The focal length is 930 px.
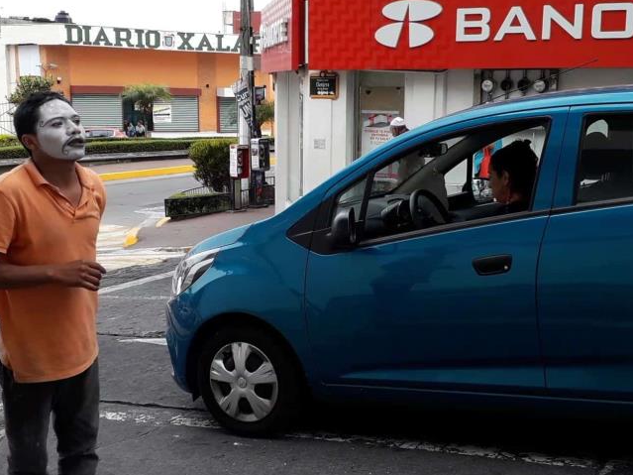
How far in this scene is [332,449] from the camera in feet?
16.2

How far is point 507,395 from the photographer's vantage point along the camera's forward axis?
4514 millimetres

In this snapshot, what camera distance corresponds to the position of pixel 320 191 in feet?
16.4

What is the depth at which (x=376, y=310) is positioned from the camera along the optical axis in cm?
467

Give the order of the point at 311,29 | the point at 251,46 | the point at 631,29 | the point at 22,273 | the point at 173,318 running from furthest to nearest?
the point at 251,46 > the point at 311,29 > the point at 631,29 > the point at 173,318 > the point at 22,273

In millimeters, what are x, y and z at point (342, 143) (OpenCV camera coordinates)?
(408, -1491, 14824)

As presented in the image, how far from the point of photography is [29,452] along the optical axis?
11.4 feet

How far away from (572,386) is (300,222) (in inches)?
63.5

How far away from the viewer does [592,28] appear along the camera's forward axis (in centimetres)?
1243

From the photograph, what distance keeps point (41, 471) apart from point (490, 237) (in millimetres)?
2250

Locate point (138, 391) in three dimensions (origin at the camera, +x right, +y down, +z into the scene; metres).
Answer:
(-1.21, 1.04, 6.33)

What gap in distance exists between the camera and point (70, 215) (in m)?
3.43

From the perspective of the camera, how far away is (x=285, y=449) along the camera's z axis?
4.96 m

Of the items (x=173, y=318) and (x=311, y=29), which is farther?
(x=311, y=29)

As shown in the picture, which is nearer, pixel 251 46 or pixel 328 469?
pixel 328 469

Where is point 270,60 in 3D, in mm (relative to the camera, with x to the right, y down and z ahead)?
(-875, -3386, 17997)

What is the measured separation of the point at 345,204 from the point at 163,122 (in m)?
53.5

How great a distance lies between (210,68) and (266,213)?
3991 cm

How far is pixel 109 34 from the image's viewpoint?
53.1 meters

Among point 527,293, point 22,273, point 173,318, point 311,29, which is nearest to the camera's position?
point 22,273

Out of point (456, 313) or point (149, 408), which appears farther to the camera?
point (149, 408)

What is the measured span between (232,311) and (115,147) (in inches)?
1373

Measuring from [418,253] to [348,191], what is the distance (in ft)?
1.97
